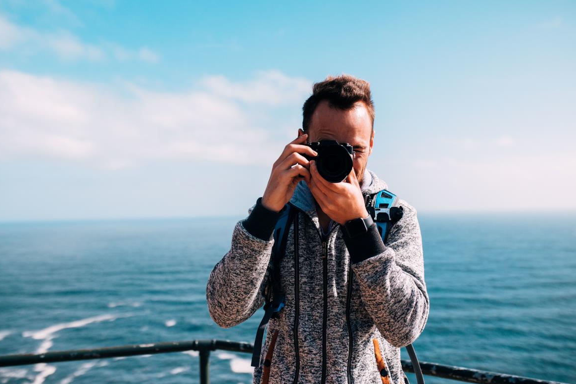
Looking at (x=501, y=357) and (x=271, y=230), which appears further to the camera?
(x=501, y=357)

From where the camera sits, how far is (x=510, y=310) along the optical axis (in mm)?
49129

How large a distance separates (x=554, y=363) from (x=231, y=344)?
141 feet

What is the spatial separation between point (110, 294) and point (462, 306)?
50.0 m

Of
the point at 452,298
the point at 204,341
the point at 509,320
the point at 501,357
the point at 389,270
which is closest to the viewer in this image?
the point at 389,270

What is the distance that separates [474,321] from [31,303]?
58.6 metres

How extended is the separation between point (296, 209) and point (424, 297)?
64 cm

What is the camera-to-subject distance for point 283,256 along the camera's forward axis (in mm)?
1637

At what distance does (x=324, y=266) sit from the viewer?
61.9 inches

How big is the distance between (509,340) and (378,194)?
47.1 metres

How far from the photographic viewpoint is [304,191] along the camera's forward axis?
1.76 metres

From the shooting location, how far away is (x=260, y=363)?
5.45 feet

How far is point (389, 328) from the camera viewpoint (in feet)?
4.61

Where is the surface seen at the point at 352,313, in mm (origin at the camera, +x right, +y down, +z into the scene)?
(263, 495, 1544)

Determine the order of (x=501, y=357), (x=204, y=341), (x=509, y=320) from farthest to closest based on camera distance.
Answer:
(x=509, y=320)
(x=501, y=357)
(x=204, y=341)

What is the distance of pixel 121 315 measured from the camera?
45785mm

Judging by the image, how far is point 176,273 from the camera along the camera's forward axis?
67.5 m

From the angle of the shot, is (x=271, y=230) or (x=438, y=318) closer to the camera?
(x=271, y=230)

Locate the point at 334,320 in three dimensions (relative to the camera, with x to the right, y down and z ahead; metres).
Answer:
(0.19, 0.52, 1.52)

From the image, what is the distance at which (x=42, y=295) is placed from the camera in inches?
2238

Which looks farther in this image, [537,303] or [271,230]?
[537,303]

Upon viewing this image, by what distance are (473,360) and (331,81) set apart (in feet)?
132

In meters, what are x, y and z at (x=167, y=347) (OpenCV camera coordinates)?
(-0.76, 0.98, 2.39)
